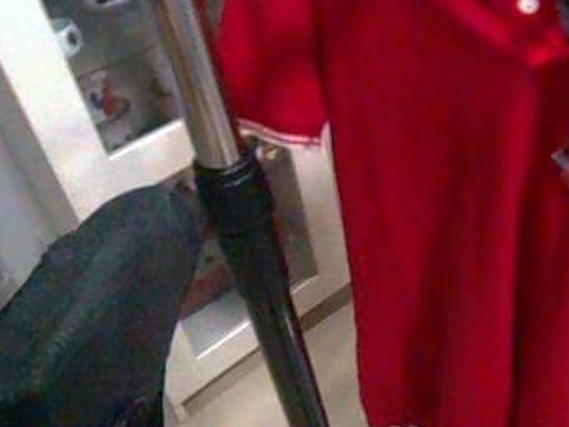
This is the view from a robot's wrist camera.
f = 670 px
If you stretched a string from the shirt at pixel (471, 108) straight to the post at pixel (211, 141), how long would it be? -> 9.0 in.
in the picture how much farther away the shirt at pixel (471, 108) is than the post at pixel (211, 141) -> 6.5 in.
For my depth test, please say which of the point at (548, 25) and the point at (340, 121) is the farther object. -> The point at (340, 121).
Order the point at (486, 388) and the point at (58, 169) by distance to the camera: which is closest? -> The point at (486, 388).
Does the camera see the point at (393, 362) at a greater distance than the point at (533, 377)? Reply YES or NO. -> YES.
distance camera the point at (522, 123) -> 16.2 in.
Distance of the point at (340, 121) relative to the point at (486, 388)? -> 10.3 in.
